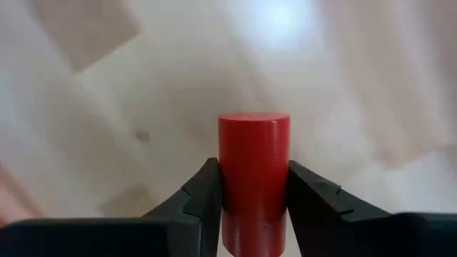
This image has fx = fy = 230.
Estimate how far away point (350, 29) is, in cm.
11.5
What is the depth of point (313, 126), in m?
0.129
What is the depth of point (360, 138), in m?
0.131
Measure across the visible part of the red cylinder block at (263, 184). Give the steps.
Real span ~ 2.4 cm
Edges: (223, 184), (285, 184)
Span in the image = 285 - 223 = 62 px
